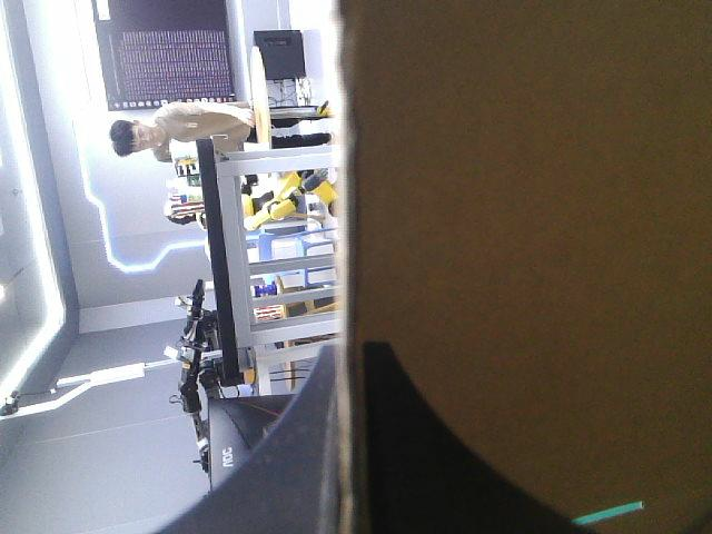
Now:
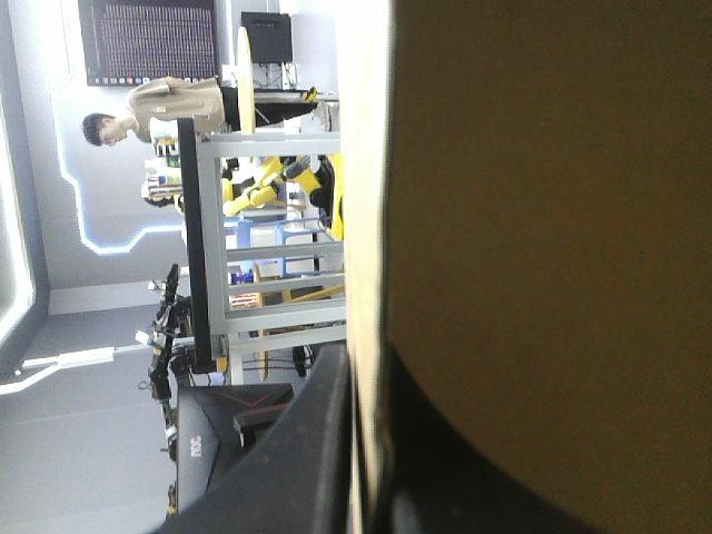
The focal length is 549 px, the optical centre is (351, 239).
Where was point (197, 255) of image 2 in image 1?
[221, 269]
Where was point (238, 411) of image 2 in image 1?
[267, 421]
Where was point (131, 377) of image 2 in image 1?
[162, 392]
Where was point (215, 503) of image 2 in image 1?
on the gripper
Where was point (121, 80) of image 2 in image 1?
[140, 104]
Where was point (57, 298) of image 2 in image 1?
[87, 317]
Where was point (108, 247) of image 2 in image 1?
[134, 265]
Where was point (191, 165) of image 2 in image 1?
[212, 182]
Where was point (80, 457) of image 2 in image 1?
[116, 473]
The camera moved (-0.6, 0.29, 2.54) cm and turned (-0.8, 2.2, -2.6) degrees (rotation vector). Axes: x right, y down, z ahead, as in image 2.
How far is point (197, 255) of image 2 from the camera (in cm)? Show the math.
In image 1: (221, 269)
Lens distortion: small
Without the rotation = (221, 269) rotated by (0.8, -2.2, 2.6) degrees = (198, 255)
Disparity in x = 198 − 197 = 1 px, too small to triangulate
Estimated depth ≈ 144.4 cm
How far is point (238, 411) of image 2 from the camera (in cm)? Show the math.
In image 1: (267, 421)
Lens distortion: small
Without the rotation = (267, 421) rotated by (0.8, -2.2, 2.6) degrees = (238, 409)
Disparity in y = 409 − 411 = -2 px, too small to triangulate
Estimated depth ≈ 140.9 cm
